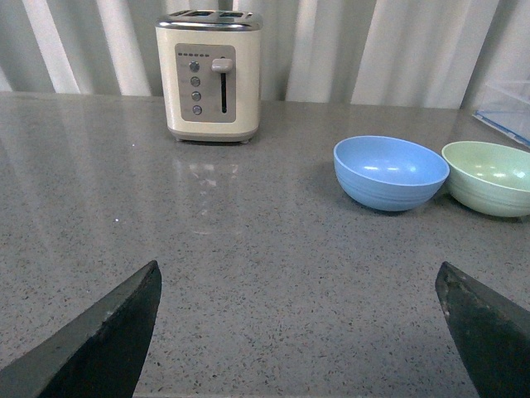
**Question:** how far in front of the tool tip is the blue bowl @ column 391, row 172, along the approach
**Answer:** 330 mm.

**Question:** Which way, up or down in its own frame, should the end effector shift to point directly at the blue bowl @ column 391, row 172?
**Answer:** Down.

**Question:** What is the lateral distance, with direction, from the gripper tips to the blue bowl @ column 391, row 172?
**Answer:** Right 163 mm.

